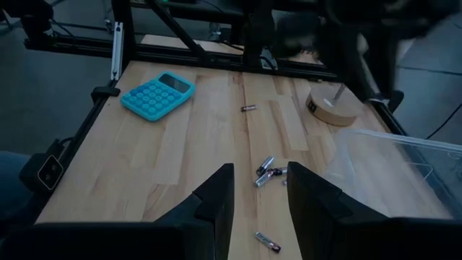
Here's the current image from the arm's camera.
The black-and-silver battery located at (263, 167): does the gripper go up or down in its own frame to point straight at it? down
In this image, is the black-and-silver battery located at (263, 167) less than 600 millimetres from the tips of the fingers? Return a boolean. true
